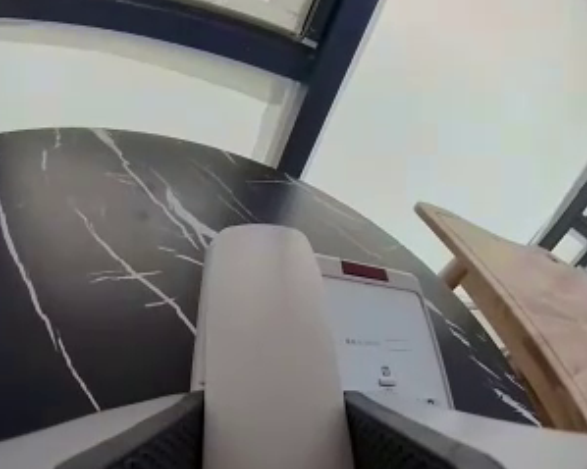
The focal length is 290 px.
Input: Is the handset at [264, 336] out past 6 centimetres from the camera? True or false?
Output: True.
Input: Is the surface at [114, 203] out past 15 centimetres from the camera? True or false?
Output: True.
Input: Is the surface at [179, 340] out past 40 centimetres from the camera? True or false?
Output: False.
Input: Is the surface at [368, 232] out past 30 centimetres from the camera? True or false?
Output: True.
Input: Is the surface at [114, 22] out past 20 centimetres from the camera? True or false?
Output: True.
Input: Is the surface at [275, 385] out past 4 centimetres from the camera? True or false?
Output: True.
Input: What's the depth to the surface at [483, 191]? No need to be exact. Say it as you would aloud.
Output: One hundred sixteen centimetres.
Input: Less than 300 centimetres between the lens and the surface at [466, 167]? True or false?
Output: True.
